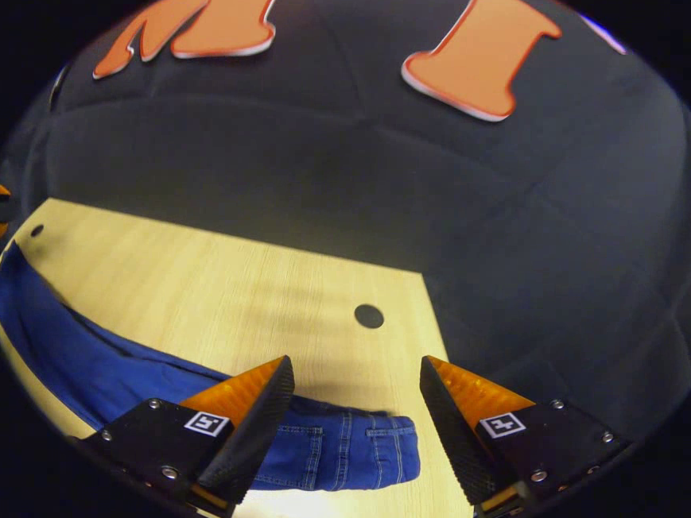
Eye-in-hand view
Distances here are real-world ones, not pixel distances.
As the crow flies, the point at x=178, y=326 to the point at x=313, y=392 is 247 millimetres.
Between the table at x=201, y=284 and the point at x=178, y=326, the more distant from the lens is the table at x=201, y=284.
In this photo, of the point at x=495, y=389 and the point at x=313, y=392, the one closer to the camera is the point at x=495, y=389.
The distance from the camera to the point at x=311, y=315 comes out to 442 millimetres.
